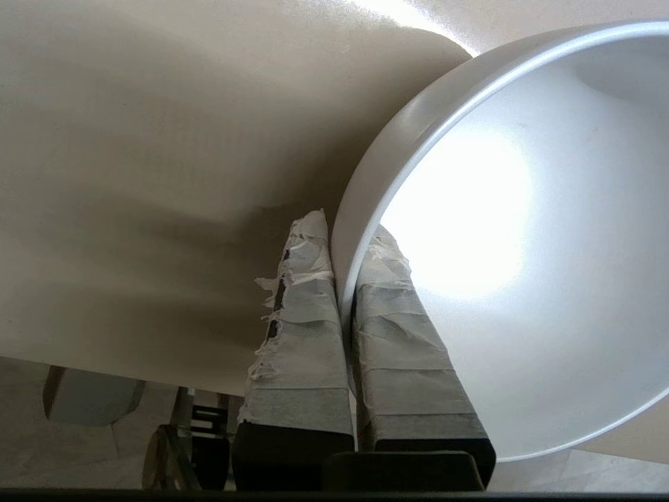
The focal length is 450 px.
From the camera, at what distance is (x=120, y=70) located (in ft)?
0.407

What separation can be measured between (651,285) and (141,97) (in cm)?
17.4

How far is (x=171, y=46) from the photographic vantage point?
125mm

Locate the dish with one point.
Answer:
(550, 245)

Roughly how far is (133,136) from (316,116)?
0.188 ft

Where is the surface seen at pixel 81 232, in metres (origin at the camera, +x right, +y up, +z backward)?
(-0.083, 0.006, -0.142)

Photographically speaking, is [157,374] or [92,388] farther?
[92,388]

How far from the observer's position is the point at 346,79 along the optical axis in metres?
0.145

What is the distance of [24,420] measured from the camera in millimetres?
1152

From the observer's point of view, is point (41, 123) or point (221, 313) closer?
point (41, 123)

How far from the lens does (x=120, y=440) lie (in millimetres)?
1278

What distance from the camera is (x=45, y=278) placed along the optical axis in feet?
0.476

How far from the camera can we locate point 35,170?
12.9 centimetres

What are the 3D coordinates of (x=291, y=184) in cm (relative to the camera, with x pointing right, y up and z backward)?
(-1.5, 2.3, -15.6)

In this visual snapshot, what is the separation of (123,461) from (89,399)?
549 mm

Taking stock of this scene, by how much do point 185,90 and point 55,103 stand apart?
37 millimetres

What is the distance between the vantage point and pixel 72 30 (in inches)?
4.56
